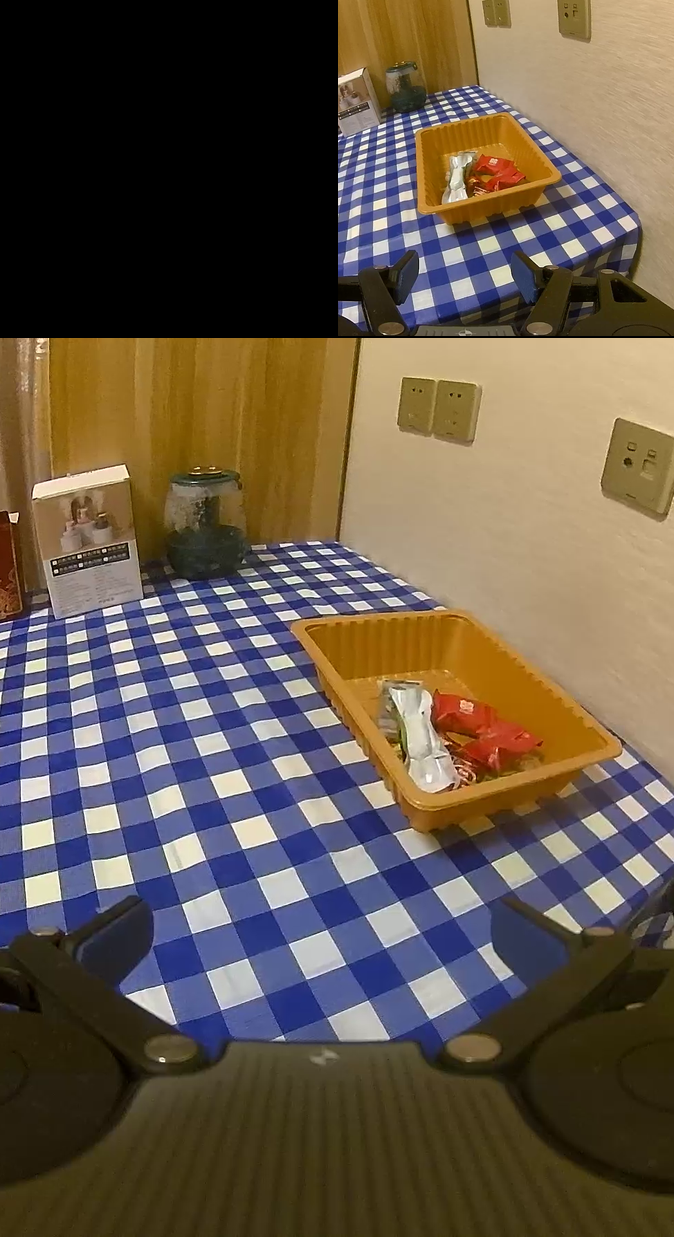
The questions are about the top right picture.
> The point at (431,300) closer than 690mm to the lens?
Yes.
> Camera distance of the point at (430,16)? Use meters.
Somewhere near 0.746m.
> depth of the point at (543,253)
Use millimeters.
It's about 335mm away.
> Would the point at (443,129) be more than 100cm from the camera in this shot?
No.
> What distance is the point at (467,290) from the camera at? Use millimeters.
Roughly 292mm.
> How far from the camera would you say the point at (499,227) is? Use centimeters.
Estimated at 37.9cm.
